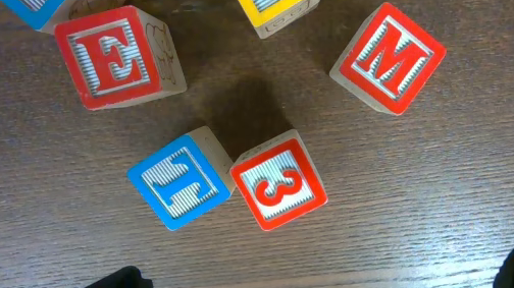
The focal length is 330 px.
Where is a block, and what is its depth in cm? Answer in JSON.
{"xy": [393, 56], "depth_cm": 12.2}
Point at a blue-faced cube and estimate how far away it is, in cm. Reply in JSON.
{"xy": [48, 4], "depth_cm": 11.2}
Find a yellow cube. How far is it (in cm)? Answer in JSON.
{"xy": [274, 4], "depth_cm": 11.7}
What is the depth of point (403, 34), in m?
0.121
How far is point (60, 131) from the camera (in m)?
0.152
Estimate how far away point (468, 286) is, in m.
0.183
